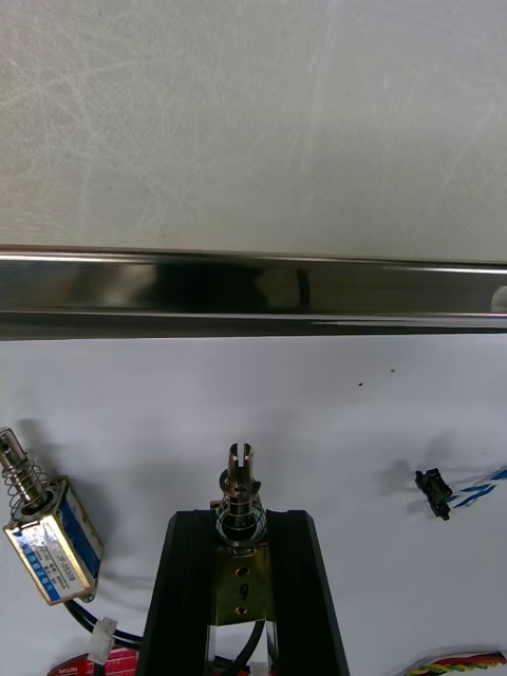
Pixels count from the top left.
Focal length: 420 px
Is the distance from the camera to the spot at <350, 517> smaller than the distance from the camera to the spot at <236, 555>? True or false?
False.
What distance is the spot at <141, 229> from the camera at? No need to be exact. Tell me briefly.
The spot at <141, 229> is at a depth of 10 centimetres.
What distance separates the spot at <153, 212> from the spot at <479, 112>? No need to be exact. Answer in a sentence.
The Euclidean distance from the spot at <153, 212> to the spot at <479, 112> measures 9 centimetres.
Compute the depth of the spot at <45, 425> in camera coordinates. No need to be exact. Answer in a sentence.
The distance between the camera and the spot at <45, 425> comes out to 11 centimetres.
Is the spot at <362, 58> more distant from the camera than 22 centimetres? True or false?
False.
